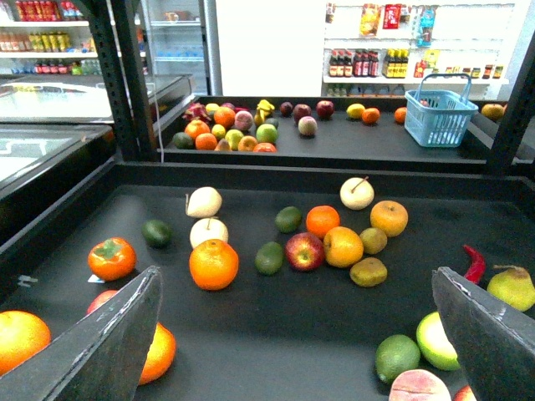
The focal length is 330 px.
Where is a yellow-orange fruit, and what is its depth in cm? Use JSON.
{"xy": [343, 246], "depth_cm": 70.4}
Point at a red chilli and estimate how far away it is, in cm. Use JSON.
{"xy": [475, 263], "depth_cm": 71.1}
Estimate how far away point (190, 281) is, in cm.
69.9
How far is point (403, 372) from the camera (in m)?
0.487
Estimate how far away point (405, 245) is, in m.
0.791
